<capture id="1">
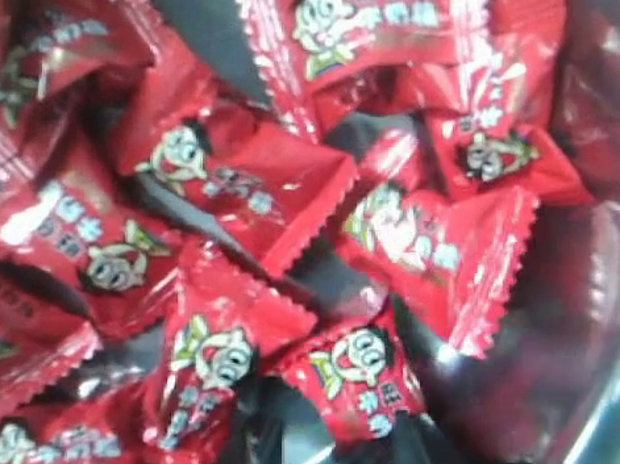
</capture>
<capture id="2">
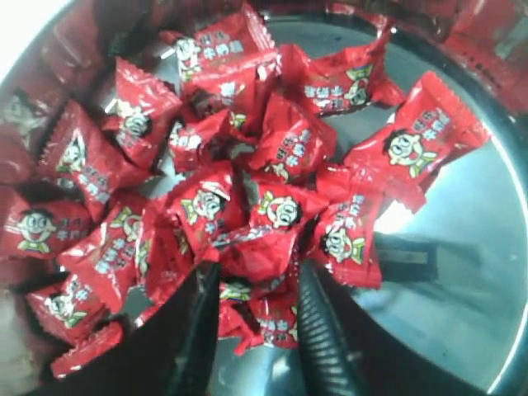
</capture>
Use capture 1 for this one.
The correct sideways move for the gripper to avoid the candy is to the right.
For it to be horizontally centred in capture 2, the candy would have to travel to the right.
